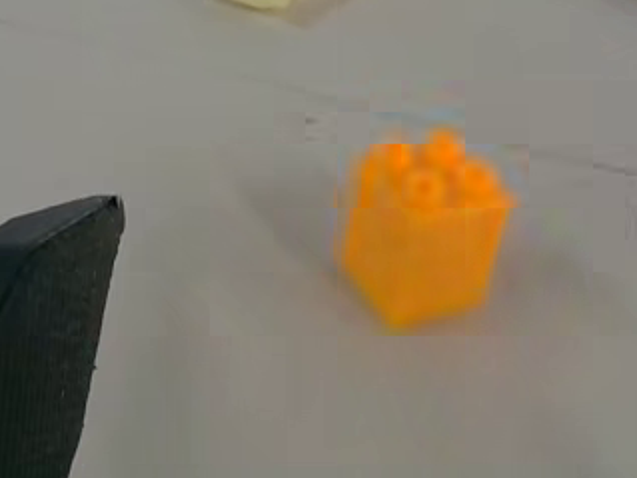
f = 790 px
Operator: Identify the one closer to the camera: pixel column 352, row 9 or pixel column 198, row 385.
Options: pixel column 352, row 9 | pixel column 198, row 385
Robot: pixel column 198, row 385
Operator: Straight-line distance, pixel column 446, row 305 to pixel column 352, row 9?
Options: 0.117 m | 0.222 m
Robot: 0.222 m
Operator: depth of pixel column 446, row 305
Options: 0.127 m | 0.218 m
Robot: 0.218 m
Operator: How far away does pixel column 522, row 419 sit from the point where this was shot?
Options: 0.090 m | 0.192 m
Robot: 0.192 m
